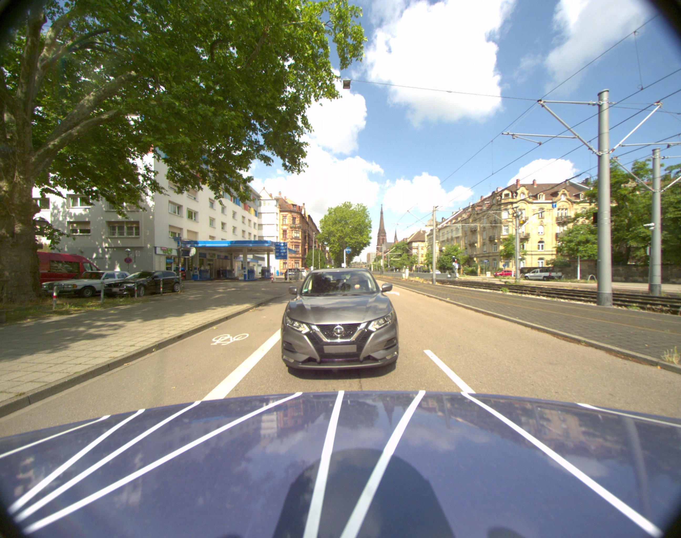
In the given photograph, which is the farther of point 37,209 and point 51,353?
point 37,209

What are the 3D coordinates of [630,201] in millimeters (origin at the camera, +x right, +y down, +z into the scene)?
(34532, -8330, 28567)

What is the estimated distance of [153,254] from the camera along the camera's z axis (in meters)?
24.9

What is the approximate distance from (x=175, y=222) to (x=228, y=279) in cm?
1010

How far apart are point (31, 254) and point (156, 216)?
61.4ft

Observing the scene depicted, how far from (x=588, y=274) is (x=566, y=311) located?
3105 cm

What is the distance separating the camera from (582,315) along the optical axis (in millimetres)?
7319

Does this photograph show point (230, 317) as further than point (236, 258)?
No

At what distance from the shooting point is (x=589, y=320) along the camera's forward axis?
261 inches

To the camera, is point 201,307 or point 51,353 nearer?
point 51,353

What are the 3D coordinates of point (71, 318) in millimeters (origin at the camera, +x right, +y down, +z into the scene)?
(-8642, 1500, 7653)

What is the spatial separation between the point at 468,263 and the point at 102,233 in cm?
7407

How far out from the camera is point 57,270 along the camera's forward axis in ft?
47.0

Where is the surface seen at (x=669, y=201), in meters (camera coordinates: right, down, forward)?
(28.92, -6.20, 21.08)

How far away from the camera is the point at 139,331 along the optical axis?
251 inches

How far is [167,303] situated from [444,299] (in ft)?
42.6

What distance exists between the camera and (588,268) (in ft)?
95.6

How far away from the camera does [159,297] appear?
13.1m

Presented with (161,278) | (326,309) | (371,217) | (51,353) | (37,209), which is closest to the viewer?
(326,309)

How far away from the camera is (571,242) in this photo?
27.1 m

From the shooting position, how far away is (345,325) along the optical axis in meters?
3.23

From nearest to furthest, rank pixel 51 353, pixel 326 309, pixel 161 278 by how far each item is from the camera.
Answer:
pixel 326 309
pixel 51 353
pixel 161 278

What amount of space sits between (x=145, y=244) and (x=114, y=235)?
3.52 metres
